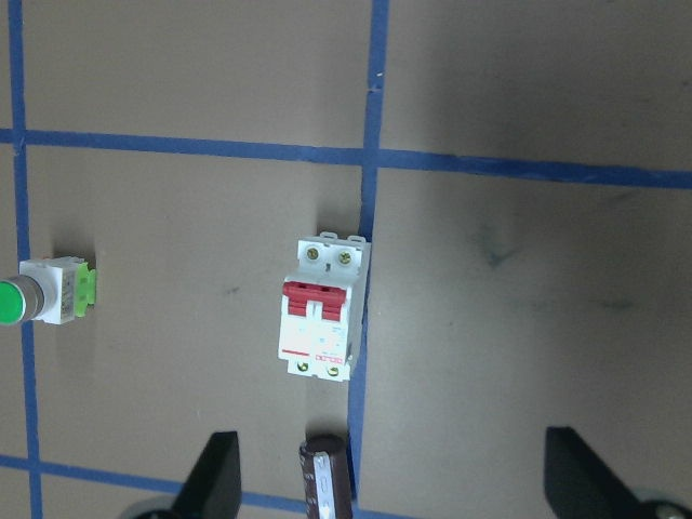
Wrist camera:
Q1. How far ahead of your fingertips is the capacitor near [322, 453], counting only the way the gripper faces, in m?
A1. 0.144

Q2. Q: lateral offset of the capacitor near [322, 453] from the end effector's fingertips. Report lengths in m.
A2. 0.029 to the left

